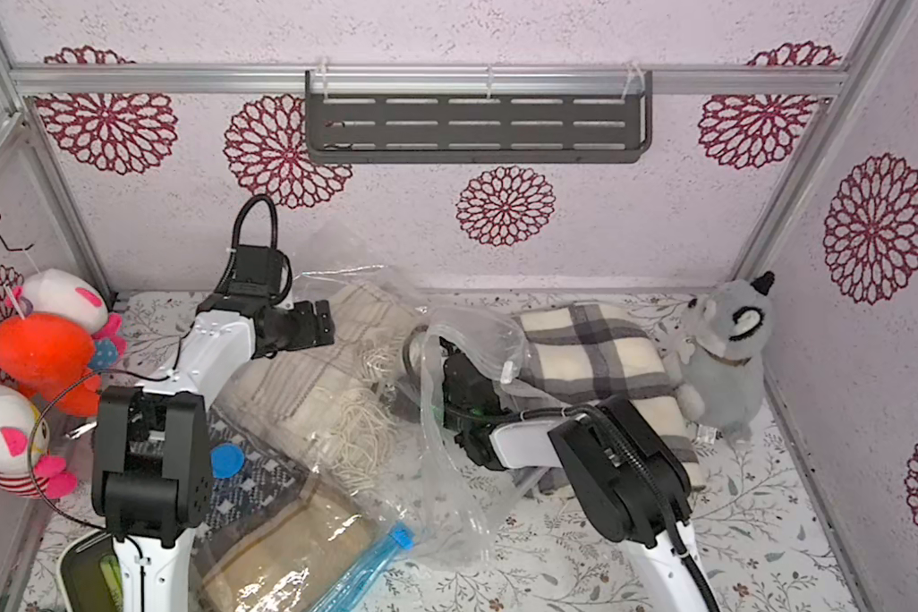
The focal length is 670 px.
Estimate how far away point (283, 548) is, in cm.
86.2
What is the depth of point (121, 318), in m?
1.208
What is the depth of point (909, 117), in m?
0.873
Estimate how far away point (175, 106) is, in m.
0.992
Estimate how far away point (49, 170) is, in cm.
103.8
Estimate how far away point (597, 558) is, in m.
0.917
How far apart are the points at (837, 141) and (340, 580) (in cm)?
96.9
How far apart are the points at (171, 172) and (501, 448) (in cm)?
68.9
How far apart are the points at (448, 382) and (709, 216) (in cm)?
60.6
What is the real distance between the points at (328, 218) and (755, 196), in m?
0.727
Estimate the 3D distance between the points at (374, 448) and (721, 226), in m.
0.728
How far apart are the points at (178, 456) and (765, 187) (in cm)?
103.5
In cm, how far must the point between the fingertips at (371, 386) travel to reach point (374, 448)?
11.3
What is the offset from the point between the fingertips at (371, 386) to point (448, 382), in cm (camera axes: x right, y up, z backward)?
11.0, 1.3, 15.8
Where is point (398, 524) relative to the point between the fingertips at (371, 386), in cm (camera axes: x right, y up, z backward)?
4.2, -17.9, 16.5
